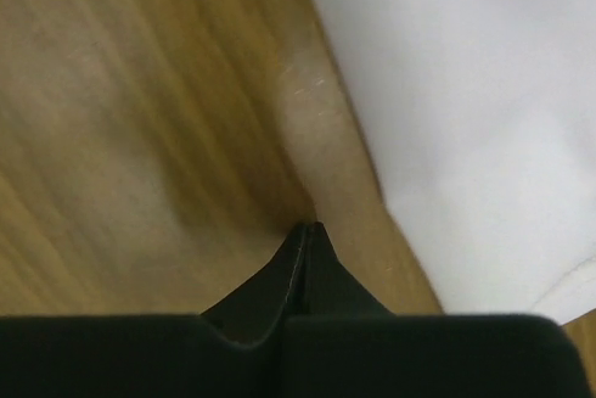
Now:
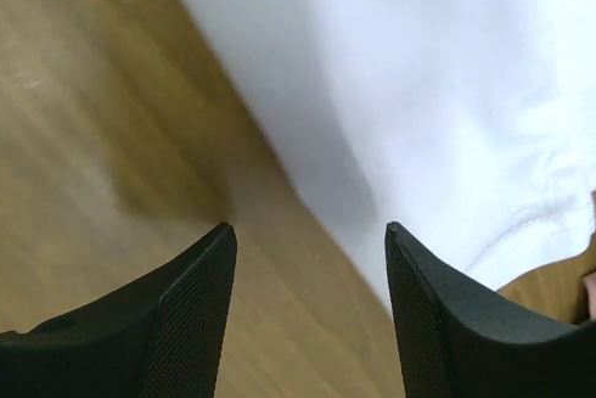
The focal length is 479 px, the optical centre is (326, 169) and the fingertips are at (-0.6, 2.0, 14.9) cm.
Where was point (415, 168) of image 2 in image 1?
[507, 187]
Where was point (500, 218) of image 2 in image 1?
[581, 247]
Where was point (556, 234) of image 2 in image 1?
out of view
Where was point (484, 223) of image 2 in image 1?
[565, 250]
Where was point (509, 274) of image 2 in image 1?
[582, 308]
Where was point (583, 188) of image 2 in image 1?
out of view
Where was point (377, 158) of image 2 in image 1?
[474, 172]
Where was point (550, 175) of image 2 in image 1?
out of view
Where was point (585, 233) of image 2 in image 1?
out of view
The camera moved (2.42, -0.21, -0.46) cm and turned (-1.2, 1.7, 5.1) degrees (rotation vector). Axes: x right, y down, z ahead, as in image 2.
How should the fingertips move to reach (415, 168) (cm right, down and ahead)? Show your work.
Same point in image 1: (507, 187)
Lens distortion: small
With the camera's turn undone = (507, 187) rotated by (1.2, -1.7, -5.1) degrees = (491, 161)
Parallax in x = 491 - 415 = 76 px
Pixels from centre = 491 - 326 = 165 px
Depth = (focal length * move right - pixels from centre * move ahead) / parallax = (479 * 2.42 - 165 * (-0.46)) / 76 = (1159.18 - (-75.9)) / 76 = 1235.08 / 76 = 16.3 cm
Right of the camera = (x - centre x) * depth / focal length = (415 - 326) * 16.3 / 479 = 3.0 cm
Down from the camera = (y - centre y) * depth / focal length = (168 - 169) * 16.3 / 479 = 0.0 cm
Offset = (right, down, depth) - fingertips = (3.0, 0.0, 16.3) - (-0.6, 2.0, 14.9) = (3.6, -2.0, 1.4) cm
Between the fingers? no
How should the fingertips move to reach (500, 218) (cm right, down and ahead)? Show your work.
Same point in image 1: (581, 247)
Lens distortion: small
With the camera's turn undone = (581, 247) rotated by (1.2, -1.7, -5.1) degrees = (568, 214)
Parallax in x = 568 - 500 = 68 px
Pixels from centre = 568 - 326 = 242 px
Depth = (focal length * move right - pixels from centre * move ahead) / parallax = (479 * 2.42 - 242 * (-0.46)) / 68 = (1159.18 - (-111.32)) / 68 = 1270.5 / 68 = 18.7 cm
Right of the camera = (x - centre x) * depth / focal length = (500 - 326) * 18.7 / 479 = 6.8 cm
Down from the camera = (y - centre y) * depth / focal length = (218 - 169) * 18.7 / 479 = 1.9 cm
Offset = (right, down, depth) - fingertips = (6.8, 1.9, 18.7) - (-0.6, 2.0, 14.9) = (7.4, -0.1, 3.8) cm
Between the fingers? no
